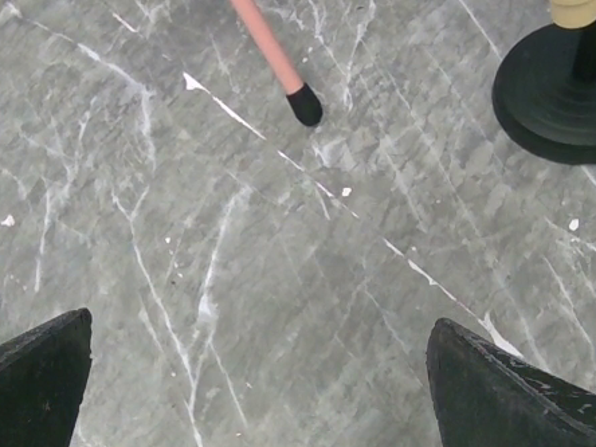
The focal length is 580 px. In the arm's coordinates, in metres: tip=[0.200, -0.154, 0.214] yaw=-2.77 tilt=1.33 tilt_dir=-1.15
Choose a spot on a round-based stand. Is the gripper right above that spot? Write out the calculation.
Round-based stand: pixel (581, 121)
Spot straight below the gripper: (342, 438)
Offset right in the picture ~ 0.160 m
Offset up in the picture ~ 0.185 m
Picture right, in the arm's axes = (cos(yaw), sin(yaw)) = (cos(-2.77), sin(-2.77)) = (-0.932, -0.363)
Picture up, in the arm's axes = (-sin(yaw), cos(yaw)) = (0.363, -0.932)
Move = offset right * picture right + offset up * picture up = 0.160 * (-0.932, -0.363) + 0.185 * (0.363, -0.932) = (-0.082, -0.231) m
Goal = tip + move = (0.200, -0.154) + (-0.082, -0.231) = (0.118, -0.385) m
Length of the move = sqrt((-0.082)**2 + (-0.231)**2) = 0.245 m
Lined up (within 0.02 m)? 0.245 >= 0.02, so no
